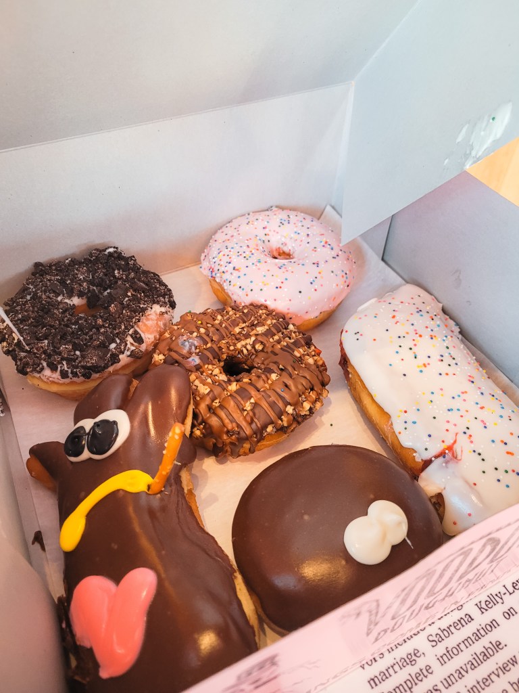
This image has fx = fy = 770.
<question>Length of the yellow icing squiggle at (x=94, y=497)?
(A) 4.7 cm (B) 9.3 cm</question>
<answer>(A)</answer>
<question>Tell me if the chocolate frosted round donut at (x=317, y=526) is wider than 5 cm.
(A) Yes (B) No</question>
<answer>(A)</answer>
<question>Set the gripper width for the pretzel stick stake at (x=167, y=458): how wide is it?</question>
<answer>0.6 cm</answer>
